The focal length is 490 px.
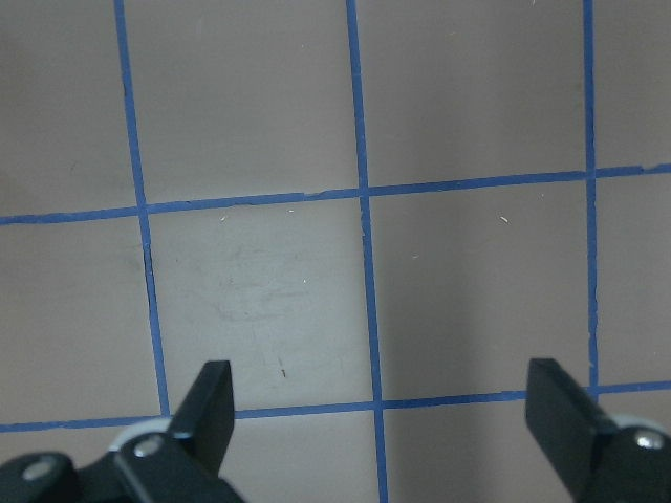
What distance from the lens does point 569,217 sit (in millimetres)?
524

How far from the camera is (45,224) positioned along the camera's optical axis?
1.750ft

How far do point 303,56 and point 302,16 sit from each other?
4.0 cm

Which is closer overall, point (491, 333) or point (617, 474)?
point (617, 474)

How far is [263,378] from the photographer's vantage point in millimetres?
549

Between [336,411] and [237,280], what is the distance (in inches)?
7.24

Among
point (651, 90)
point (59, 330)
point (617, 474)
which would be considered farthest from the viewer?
point (59, 330)

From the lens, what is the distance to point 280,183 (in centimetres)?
52.5

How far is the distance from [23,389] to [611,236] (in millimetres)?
675

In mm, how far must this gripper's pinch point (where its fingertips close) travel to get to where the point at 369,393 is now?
409

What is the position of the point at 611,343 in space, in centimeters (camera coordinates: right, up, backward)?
(29.4, -10.3, -53.8)

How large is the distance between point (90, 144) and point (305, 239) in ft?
0.824

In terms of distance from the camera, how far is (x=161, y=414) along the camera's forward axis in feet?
1.823

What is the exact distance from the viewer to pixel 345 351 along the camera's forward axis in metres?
0.544

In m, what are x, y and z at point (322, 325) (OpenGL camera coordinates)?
(-0.024, -0.083, -0.541)

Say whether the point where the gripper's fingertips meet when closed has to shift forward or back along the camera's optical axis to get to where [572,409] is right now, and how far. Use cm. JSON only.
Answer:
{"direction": "back", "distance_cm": 4.5}

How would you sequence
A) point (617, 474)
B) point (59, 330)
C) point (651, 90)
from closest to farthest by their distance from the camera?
point (617, 474) → point (651, 90) → point (59, 330)

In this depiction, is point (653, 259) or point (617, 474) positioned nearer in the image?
point (617, 474)

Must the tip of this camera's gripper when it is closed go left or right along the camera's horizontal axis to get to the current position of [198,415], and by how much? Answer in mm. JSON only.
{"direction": "left", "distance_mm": 45}

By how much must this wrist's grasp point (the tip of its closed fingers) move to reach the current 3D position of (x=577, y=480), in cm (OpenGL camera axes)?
(4.2, -1.4, 4.7)

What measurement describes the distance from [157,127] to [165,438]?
479 millimetres

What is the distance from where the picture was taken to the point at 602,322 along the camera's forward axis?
535 millimetres

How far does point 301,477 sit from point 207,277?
253 millimetres

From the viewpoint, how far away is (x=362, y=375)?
54.7 centimetres

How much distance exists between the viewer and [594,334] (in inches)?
21.15

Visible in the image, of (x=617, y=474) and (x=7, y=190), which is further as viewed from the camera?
(x=7, y=190)

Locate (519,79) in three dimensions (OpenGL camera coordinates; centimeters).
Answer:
(18.2, 17.8, -50.9)
